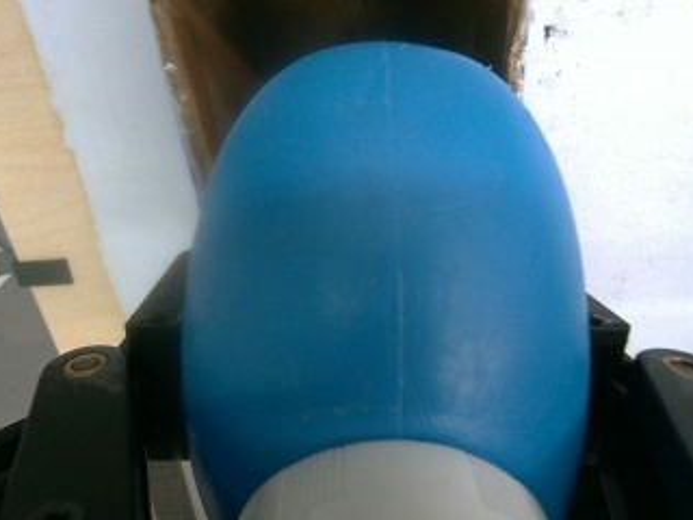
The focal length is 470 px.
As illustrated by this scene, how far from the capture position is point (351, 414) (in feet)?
0.203

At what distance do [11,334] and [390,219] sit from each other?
1296 mm

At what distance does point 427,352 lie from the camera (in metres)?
0.063

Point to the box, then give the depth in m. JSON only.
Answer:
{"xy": [217, 66], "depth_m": 0.173}

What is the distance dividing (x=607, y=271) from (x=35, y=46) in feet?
1.332

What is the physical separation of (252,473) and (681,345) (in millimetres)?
404

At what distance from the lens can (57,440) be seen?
0.185ft

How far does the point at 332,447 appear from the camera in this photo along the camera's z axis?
6.1 centimetres

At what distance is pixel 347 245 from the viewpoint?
0.066 meters

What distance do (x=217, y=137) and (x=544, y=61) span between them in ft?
0.723

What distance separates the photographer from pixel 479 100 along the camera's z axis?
0.078 metres

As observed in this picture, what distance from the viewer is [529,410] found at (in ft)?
0.219

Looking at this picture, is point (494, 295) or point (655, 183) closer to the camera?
point (494, 295)

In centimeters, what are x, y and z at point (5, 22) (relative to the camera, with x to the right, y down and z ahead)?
(-21.2, -14.8, 27.4)

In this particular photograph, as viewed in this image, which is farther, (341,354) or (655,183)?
(655,183)

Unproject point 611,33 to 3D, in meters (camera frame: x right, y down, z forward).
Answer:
(0.153, -0.131, 0.284)

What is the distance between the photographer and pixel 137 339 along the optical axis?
0.250ft

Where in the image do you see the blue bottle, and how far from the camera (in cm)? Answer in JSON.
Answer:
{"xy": [390, 282], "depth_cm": 6.5}
